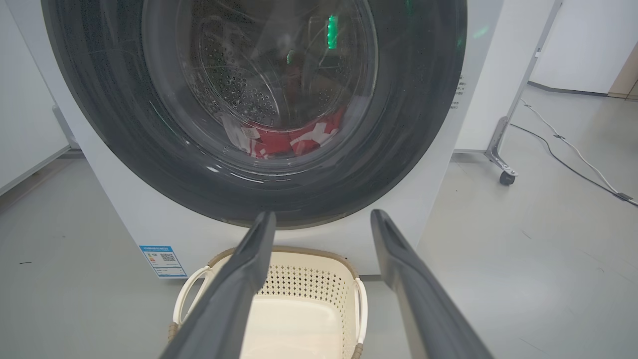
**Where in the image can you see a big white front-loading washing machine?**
(150, 230)

